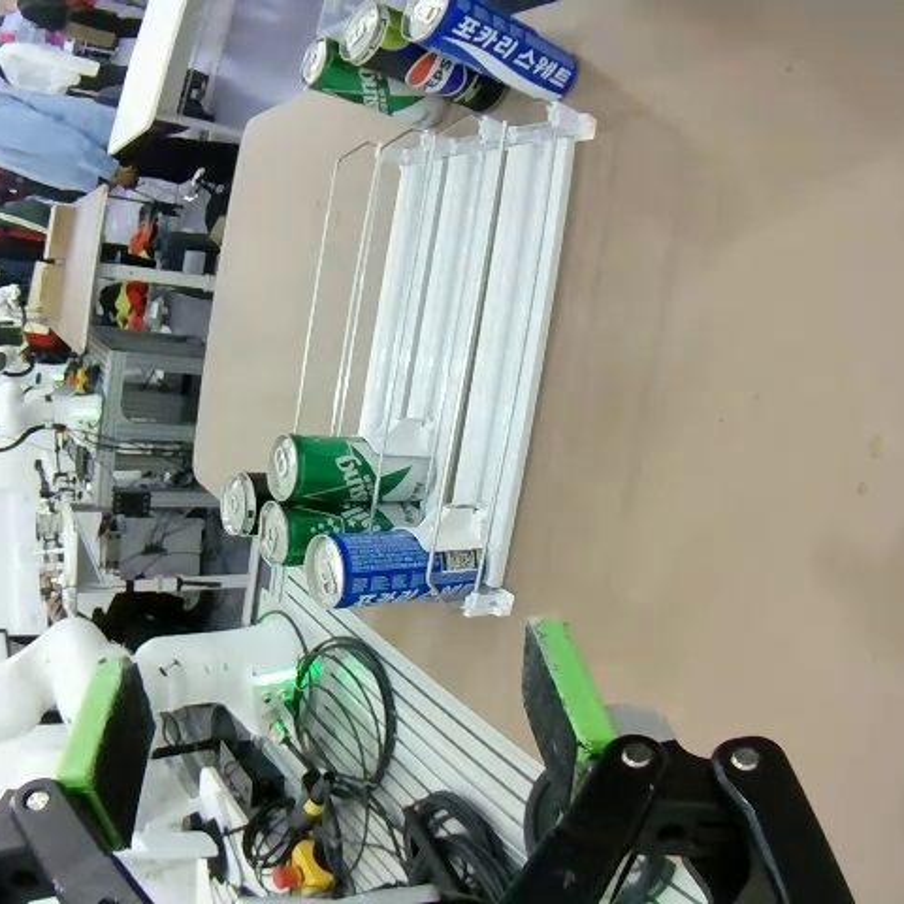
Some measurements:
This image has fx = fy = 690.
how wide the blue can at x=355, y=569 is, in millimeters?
about 50 mm
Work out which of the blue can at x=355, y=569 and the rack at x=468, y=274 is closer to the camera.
the blue can
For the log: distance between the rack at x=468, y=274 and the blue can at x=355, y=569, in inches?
about 10.4 in
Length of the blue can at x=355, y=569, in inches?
about 5.1 in
